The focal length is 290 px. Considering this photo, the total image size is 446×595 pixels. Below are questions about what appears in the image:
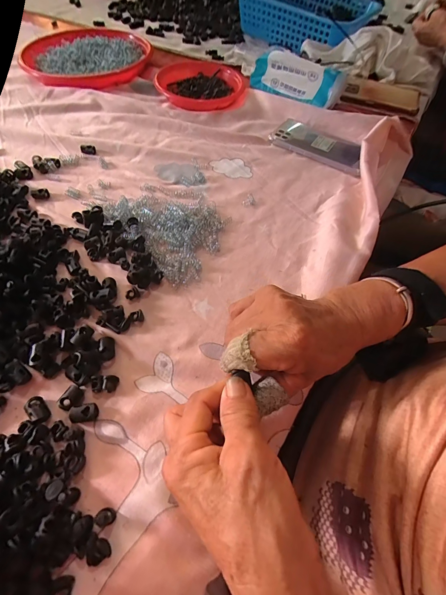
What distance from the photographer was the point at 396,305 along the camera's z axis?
24.1 centimetres

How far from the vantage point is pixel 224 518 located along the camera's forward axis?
0.455 feet

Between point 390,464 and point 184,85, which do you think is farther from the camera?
point 184,85

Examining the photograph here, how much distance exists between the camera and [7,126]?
0.47 metres

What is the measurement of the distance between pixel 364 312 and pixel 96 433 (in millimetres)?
237

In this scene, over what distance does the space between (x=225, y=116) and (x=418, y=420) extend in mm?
532

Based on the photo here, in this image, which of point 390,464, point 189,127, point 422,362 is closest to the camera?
point 390,464

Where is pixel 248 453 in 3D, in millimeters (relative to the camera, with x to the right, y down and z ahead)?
(13, 79, 148)

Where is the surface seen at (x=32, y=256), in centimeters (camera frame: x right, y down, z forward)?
(-20.5, -4.4, 31.4)

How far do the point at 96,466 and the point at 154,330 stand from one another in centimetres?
11.8

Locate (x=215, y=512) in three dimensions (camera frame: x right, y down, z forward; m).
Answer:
(-0.003, 0.104, 0.141)

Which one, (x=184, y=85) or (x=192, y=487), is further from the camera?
(x=184, y=85)

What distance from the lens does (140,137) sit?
0.47m

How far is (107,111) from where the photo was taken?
51.2 centimetres

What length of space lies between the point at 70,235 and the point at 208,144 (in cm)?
26.0

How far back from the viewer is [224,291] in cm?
31.1

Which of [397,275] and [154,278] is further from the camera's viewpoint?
[154,278]

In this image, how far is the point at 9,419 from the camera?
237 millimetres

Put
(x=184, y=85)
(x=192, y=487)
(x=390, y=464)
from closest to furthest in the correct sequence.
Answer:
1. (x=192, y=487)
2. (x=390, y=464)
3. (x=184, y=85)

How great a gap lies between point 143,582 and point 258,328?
17.5cm

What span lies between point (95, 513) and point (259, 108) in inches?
24.31

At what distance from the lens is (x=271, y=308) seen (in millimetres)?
215

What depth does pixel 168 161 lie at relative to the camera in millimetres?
436
